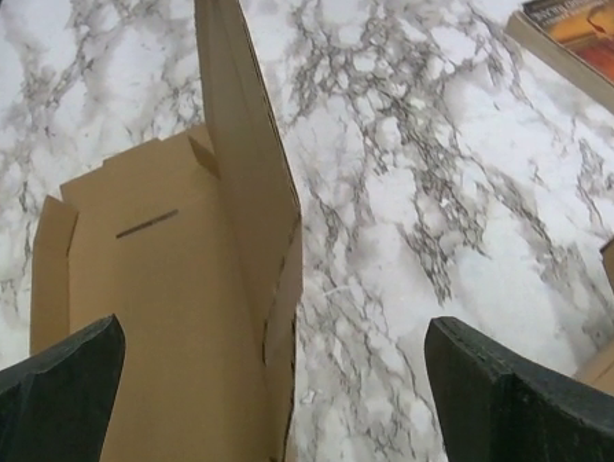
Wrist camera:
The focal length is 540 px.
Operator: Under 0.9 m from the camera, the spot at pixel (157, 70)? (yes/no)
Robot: yes
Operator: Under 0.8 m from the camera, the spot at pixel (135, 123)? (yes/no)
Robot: yes
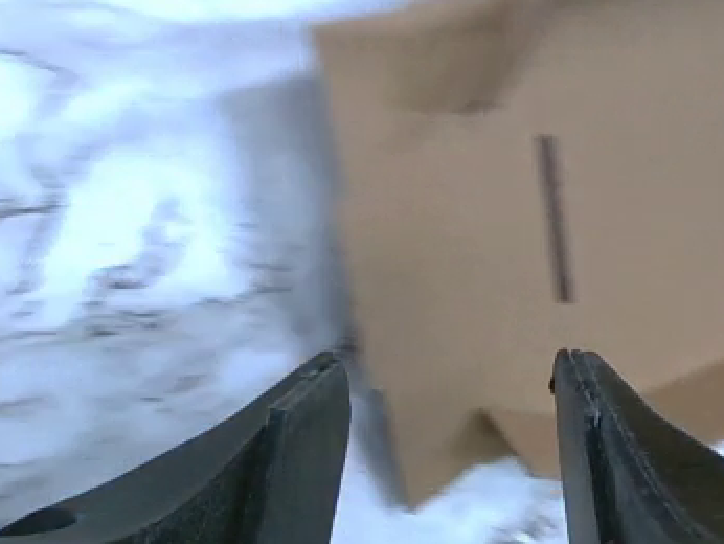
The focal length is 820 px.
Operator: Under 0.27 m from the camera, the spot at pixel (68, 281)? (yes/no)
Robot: yes
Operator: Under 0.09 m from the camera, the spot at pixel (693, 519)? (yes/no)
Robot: yes
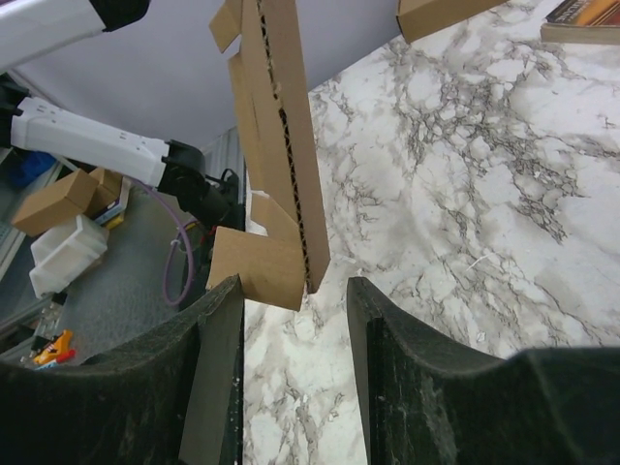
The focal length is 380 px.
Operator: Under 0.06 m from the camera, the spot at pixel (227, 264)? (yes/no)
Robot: no
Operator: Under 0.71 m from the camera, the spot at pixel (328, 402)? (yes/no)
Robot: yes
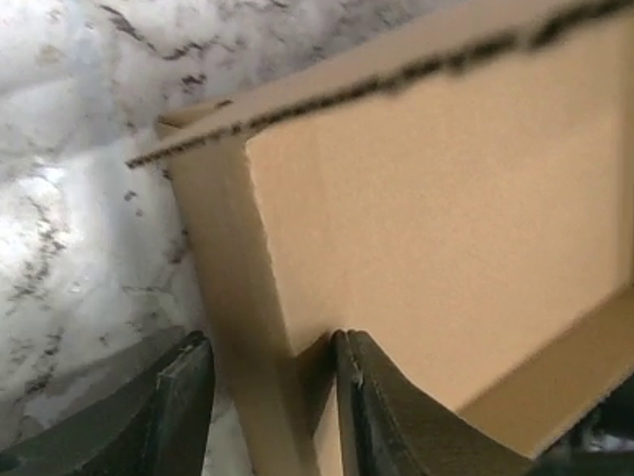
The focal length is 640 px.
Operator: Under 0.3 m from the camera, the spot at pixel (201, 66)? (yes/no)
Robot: yes
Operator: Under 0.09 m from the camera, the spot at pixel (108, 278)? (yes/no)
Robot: no
